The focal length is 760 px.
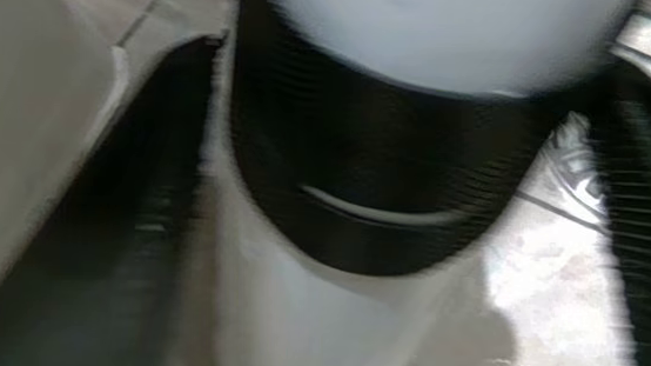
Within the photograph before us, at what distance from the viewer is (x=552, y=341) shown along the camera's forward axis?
28.0cm

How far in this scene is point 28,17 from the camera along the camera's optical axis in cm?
23.5

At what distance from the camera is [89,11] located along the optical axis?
340 mm

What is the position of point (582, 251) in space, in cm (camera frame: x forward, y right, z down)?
(30.0, 10.1, 2.6)

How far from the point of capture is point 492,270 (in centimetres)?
29.1

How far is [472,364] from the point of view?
27.2 cm

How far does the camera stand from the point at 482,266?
0.292 m

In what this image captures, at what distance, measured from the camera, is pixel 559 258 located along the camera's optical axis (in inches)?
11.68

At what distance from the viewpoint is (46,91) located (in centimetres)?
25.8

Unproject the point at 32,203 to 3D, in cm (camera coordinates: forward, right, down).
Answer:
(27.4, -10.5, 0.7)

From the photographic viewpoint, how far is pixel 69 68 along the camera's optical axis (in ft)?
0.883
